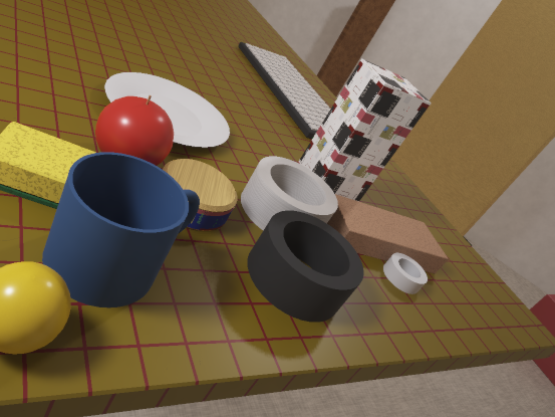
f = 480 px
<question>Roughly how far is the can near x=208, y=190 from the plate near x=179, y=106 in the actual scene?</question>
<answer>24.0cm</answer>
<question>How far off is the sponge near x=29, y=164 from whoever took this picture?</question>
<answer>39.5cm</answer>
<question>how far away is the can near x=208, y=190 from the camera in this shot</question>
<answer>49.1cm</answer>
